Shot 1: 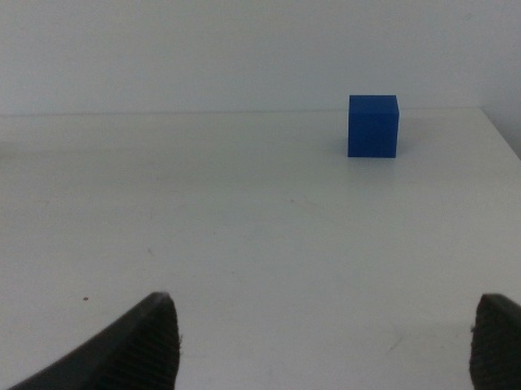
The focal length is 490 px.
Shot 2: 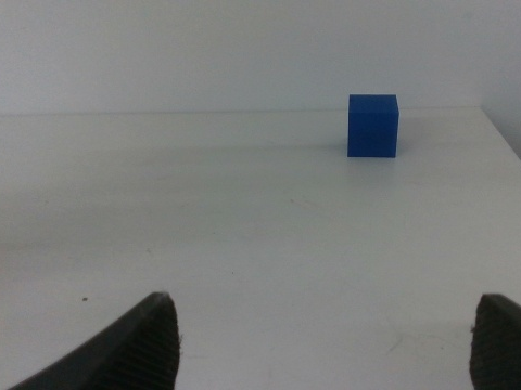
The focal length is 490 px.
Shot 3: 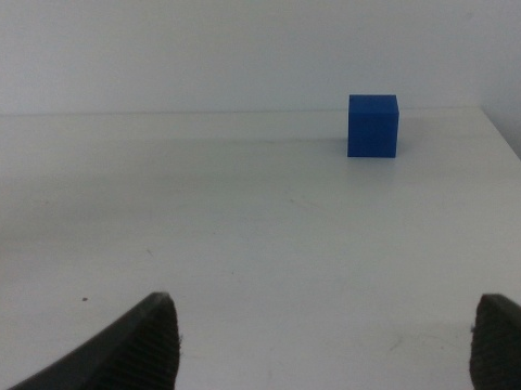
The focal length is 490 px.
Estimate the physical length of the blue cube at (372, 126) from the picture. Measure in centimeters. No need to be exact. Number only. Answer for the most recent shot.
7
